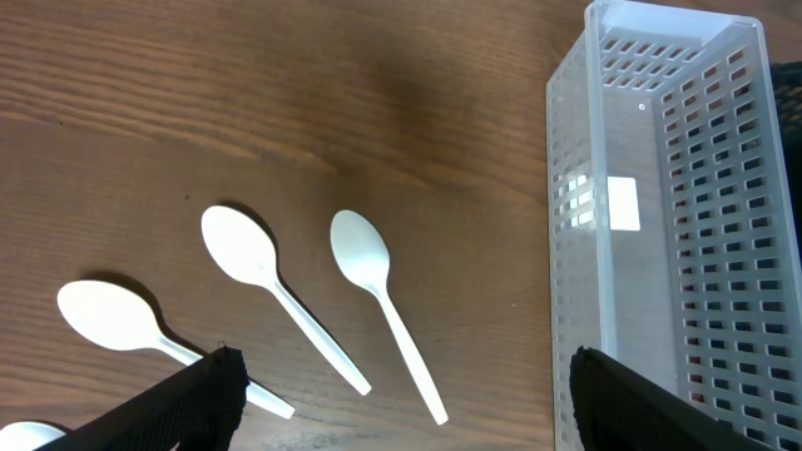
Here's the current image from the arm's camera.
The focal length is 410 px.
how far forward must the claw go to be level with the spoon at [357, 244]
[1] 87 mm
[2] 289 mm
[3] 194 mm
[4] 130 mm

[3]

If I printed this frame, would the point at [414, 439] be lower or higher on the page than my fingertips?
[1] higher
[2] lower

[2]

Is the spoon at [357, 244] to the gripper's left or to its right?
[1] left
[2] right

[1]

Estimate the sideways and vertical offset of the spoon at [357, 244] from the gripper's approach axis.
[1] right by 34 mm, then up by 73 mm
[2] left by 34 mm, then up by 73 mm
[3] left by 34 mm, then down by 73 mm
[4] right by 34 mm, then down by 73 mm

[3]

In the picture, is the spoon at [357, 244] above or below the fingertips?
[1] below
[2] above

[2]

